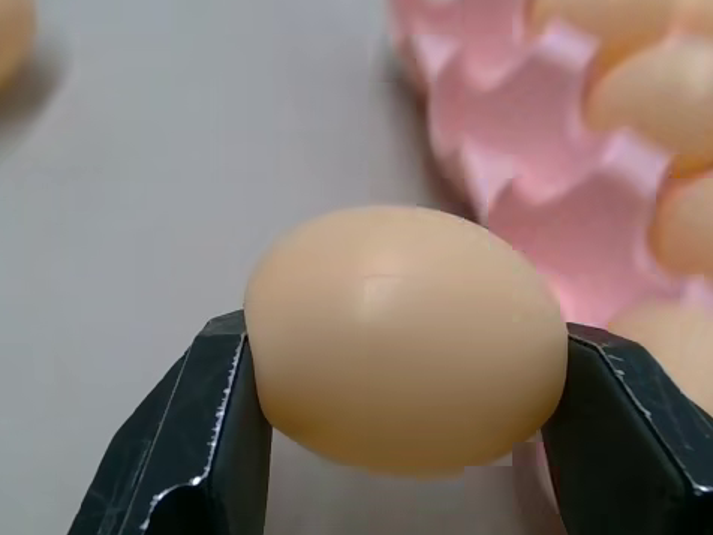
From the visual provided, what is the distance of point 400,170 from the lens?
0.612 feet

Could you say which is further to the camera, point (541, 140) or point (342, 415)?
point (541, 140)

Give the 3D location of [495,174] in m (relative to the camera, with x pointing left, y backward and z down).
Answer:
(-0.034, -0.146, -0.023)

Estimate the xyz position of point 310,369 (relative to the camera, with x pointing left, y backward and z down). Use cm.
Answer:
(0.6, -7.6, 1.3)

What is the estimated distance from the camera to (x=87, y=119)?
168 mm

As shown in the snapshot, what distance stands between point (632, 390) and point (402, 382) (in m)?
0.028

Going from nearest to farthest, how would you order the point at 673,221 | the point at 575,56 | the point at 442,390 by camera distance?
1. the point at 442,390
2. the point at 673,221
3. the point at 575,56

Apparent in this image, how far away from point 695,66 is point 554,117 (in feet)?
0.125

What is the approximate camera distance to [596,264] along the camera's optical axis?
152 millimetres

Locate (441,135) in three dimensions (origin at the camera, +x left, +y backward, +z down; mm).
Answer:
(-24, -167, -37)

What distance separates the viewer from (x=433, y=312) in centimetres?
7.7

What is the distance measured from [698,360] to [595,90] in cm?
9.8

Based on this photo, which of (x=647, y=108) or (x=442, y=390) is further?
(x=647, y=108)

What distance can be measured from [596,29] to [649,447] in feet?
0.515

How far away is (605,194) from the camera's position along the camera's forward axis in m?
0.152

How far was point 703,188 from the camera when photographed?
14.9 centimetres

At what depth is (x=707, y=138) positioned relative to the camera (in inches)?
6.21

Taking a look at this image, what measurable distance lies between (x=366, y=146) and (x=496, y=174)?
0.180ft

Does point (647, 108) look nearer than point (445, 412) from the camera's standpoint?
No

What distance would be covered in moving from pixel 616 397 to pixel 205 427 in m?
0.049

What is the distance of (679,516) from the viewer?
60 millimetres

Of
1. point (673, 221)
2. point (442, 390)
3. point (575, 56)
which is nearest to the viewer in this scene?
point (442, 390)

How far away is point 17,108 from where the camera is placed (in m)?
0.164
